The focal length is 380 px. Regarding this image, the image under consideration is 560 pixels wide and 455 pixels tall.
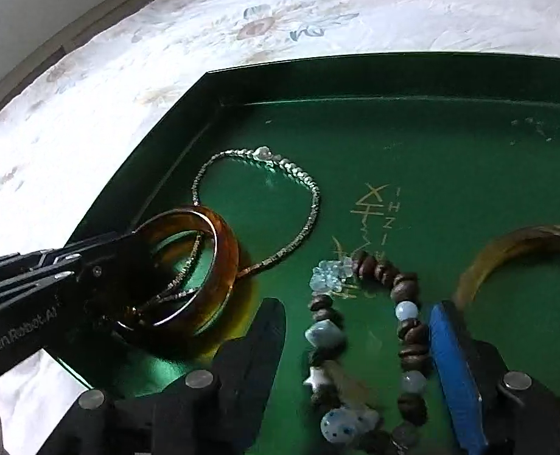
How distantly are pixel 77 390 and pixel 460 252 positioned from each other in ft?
0.654

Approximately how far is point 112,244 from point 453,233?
0.155 meters

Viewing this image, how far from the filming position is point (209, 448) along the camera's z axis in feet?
0.226

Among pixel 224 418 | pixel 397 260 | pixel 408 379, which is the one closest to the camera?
pixel 224 418

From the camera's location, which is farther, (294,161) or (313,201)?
(294,161)

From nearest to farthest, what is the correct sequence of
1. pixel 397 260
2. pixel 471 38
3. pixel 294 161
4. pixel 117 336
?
1. pixel 397 260
2. pixel 117 336
3. pixel 294 161
4. pixel 471 38

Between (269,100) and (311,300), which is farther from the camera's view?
(269,100)

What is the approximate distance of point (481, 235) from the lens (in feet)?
0.454

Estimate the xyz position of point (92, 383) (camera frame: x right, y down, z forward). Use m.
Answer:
(-0.097, 0.076, 0.159)

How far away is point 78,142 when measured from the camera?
382 millimetres

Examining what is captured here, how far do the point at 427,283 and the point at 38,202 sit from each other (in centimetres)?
36.4

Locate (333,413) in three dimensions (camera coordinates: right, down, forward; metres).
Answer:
(0.015, 0.059, 0.107)

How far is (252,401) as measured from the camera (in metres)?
0.082

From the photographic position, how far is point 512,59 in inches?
6.38

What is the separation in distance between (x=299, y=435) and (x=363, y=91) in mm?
198

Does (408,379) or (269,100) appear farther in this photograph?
(269,100)

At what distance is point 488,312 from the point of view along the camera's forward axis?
0.117 metres

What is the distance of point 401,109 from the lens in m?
0.209

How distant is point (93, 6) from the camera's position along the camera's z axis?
1.272m

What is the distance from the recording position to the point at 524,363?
0.330 ft

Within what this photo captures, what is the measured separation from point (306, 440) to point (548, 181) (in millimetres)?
152

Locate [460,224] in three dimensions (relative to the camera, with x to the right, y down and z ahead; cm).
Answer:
(7.6, -0.1, 14.6)

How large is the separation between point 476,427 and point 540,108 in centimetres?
18.7
